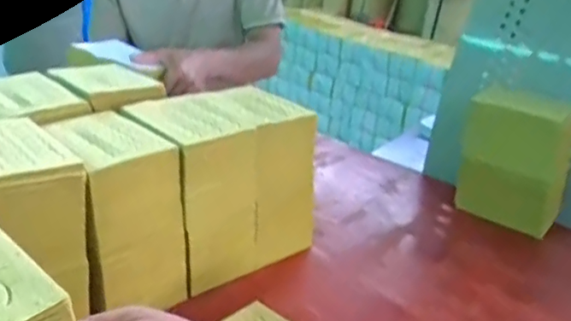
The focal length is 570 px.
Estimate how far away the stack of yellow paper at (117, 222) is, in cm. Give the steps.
Edges: (107, 110), (160, 308)
Actual size: about 26.0 cm
Apparent size = sqrt((160 - 107)^2 + (308 - 110)^2) = 205 px
Distance from the camera = focal length * actual size / apparent size = 570 * 26.0 / 205 = 72.3 cm
